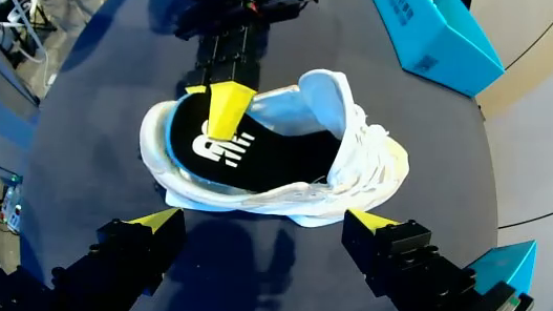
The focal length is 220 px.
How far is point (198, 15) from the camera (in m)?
0.162
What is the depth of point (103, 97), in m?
0.252
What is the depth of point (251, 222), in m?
0.228
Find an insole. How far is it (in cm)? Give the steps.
Location: (261, 161)
Opposite edges: (238, 187), (258, 123)
Apparent size = sqrt((258 - 238)^2 + (187 - 123)^2) = 67 px
Actual size ≈ 5.1 cm
Depth = focal length * actual size / apparent size = 220 * 5.1 / 67 = 16.7 cm
